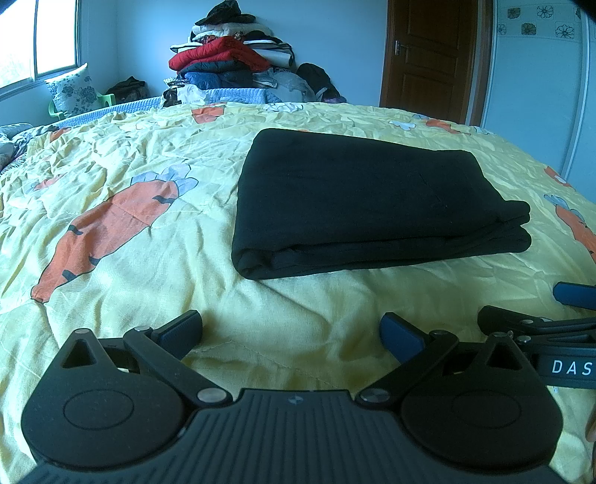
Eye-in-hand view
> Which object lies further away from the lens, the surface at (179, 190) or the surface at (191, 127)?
the surface at (191, 127)
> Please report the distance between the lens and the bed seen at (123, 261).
approx. 18 cm
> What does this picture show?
A folded black cloth lies on a yellow patterned bedspread, with the jaws of a gripper in front of it.
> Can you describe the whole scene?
The view is of a bedroom, looking across a quilt with orange cartoon-like figures and a folded dark cloth on it. Behind it are a tall pile of clothes or bedding, a window on the left and a closed door on the right. Black gripper parts fill the bottom edge, and part of another one shows at the right.
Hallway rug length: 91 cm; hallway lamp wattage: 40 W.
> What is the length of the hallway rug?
The hallway rug is 91 cm long.
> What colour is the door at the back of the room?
The door is brown.
